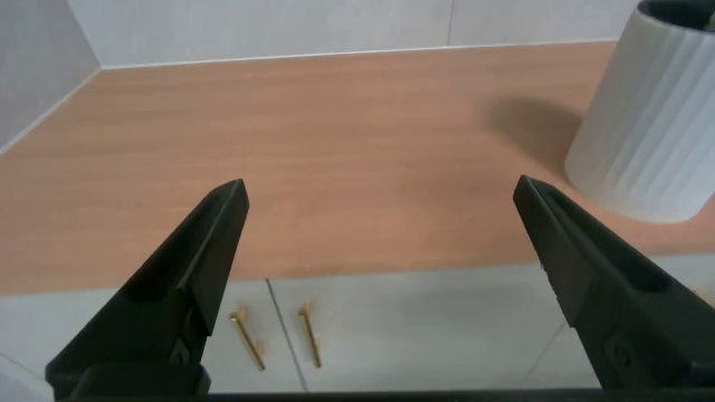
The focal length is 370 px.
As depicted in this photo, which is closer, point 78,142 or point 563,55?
point 78,142

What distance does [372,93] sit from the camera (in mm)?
667

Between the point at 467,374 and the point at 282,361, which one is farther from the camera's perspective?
the point at 467,374

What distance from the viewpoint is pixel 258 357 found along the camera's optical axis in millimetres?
523

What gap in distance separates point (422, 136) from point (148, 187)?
39.1 cm

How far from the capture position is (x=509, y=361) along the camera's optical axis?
0.609 meters

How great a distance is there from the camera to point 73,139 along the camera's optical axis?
0.594m

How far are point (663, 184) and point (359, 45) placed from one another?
0.639m

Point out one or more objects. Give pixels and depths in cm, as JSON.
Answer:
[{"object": "holder", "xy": [655, 112], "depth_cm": 33.4}]

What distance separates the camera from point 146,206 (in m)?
0.458

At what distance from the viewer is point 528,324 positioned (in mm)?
506

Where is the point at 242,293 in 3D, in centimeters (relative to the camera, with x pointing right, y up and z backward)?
(-11.6, -9.3, -39.0)

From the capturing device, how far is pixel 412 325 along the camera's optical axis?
1.581ft

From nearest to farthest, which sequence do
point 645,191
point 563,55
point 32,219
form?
point 645,191
point 32,219
point 563,55

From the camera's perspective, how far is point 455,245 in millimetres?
388

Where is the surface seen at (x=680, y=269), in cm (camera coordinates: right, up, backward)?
(38.2, -7.4, -41.3)

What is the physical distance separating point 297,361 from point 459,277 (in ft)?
0.980

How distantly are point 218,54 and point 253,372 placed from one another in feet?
2.181
